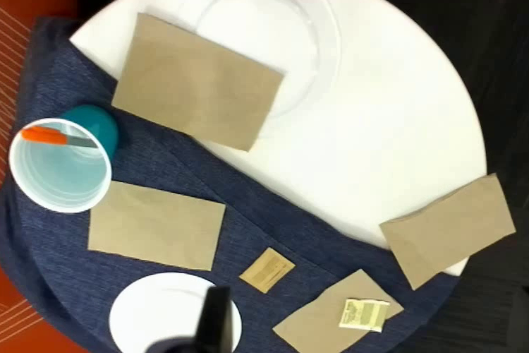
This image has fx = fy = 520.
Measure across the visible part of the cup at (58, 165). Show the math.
Physical size ≈ 10.1 cm
Edges: (9, 165), (111, 165)
Apparent size = 111 − 9 = 102 px
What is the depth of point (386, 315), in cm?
76.2
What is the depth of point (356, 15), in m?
0.56
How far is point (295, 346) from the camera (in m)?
0.79
